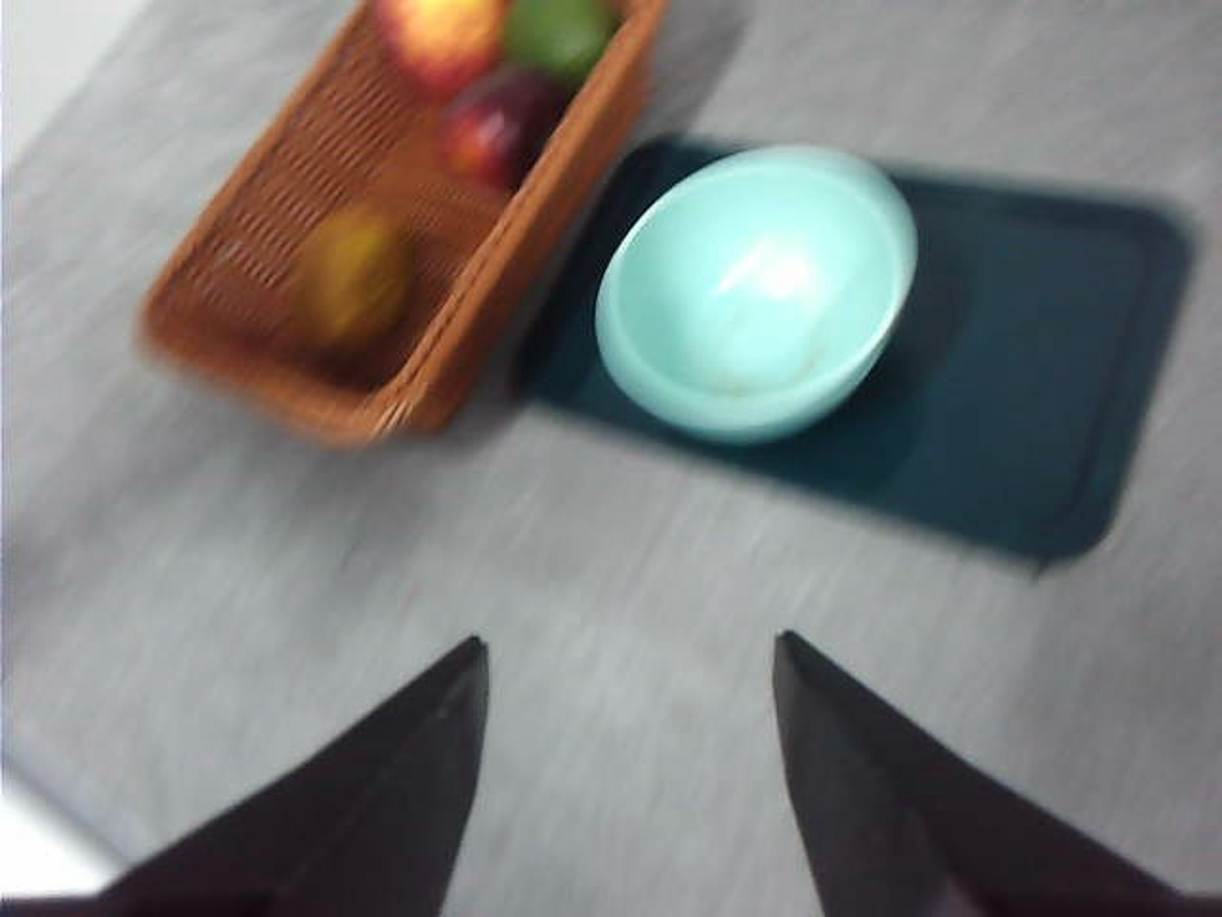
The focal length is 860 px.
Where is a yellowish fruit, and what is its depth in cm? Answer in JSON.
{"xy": [356, 274], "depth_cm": 43.4}
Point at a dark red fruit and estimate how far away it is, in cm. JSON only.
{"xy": [495, 125], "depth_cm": 42.1}
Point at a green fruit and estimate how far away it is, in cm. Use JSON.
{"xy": [558, 29], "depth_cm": 43.0}
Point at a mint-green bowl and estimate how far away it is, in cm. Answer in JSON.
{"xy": [757, 291], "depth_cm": 39.2}
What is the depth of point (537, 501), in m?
0.396
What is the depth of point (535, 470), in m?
0.404
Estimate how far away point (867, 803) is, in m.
0.085
